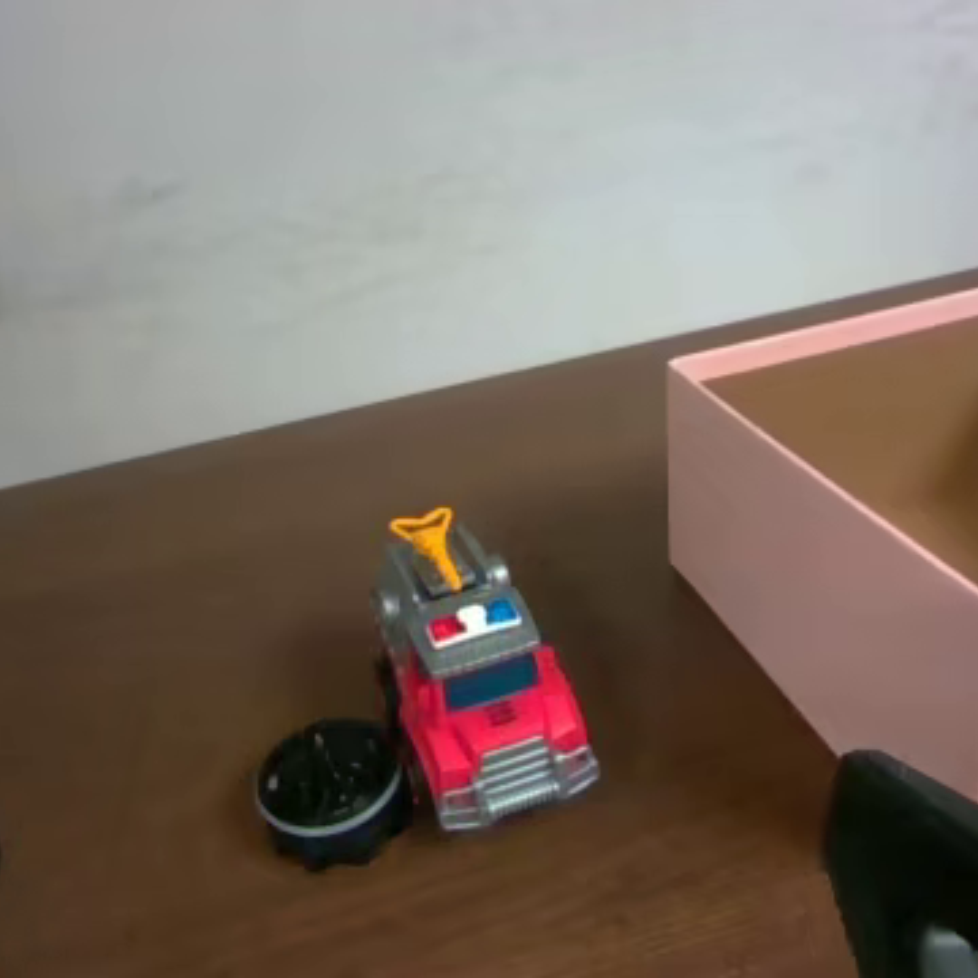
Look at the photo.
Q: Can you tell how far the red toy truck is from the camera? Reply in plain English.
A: Along the camera's viewing axis, the red toy truck is 286mm out.
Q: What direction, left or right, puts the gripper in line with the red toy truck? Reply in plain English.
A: To reach the red toy truck, the hand has to go right.
